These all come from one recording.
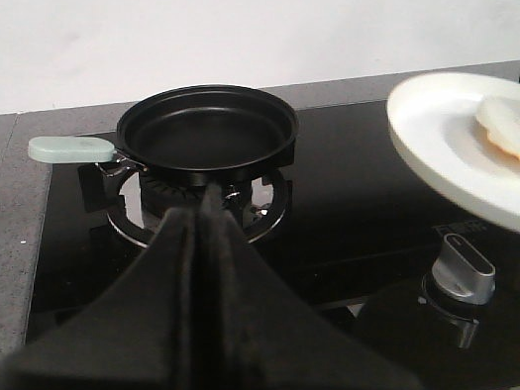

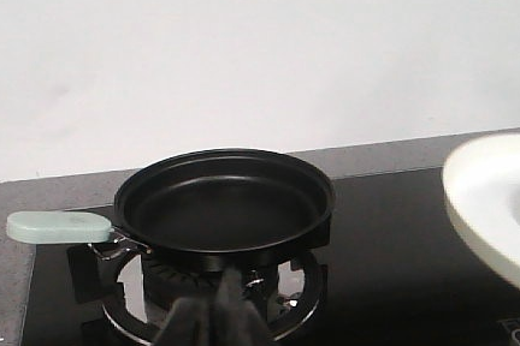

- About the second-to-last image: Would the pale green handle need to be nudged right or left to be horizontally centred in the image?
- Right
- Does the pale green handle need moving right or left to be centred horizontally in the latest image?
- Right
